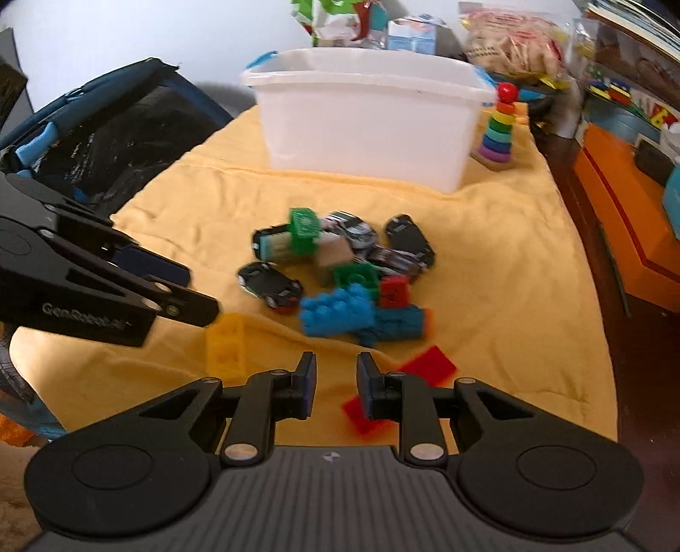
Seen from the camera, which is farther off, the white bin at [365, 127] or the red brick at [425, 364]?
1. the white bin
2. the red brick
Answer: 1. the white bin
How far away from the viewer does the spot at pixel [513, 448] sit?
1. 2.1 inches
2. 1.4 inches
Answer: 1. 2.1 inches
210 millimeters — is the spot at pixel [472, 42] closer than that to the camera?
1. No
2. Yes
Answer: 1. No
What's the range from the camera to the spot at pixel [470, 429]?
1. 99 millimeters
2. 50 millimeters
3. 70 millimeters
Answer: 3. 70 millimeters
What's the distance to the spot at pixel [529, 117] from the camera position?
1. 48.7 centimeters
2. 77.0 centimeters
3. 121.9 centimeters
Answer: 1. 48.7 centimeters
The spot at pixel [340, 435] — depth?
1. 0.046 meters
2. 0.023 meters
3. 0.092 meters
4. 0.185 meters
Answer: 4. 0.185 meters
